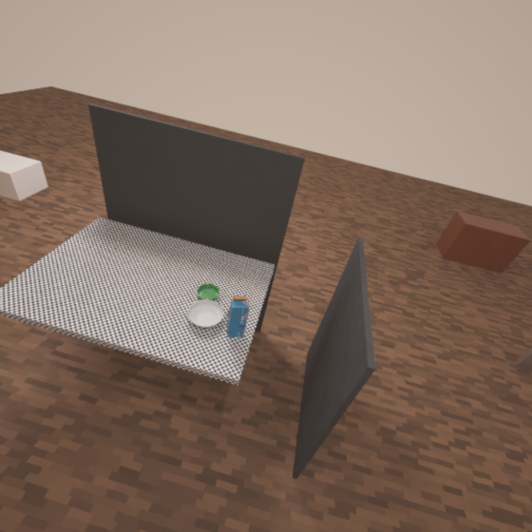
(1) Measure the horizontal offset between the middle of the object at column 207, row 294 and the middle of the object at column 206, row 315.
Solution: 0.123 meters
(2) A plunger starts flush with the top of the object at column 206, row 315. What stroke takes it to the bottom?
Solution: 0.032 meters
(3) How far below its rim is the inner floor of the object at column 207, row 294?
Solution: 0.020 meters
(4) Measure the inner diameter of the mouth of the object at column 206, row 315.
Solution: 0.128 meters
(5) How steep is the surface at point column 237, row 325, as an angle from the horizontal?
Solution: 90 deg
